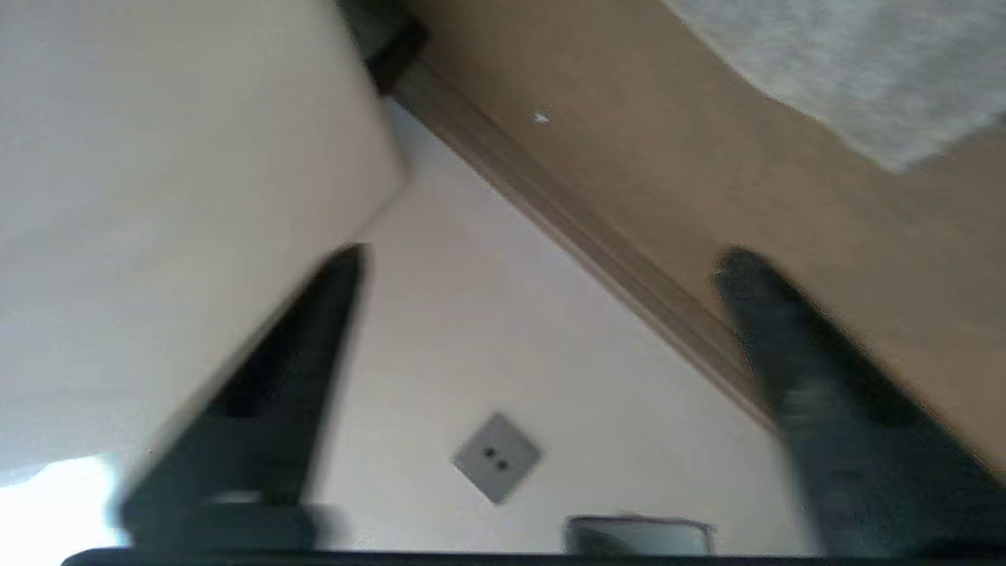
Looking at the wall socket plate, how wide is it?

~86 mm

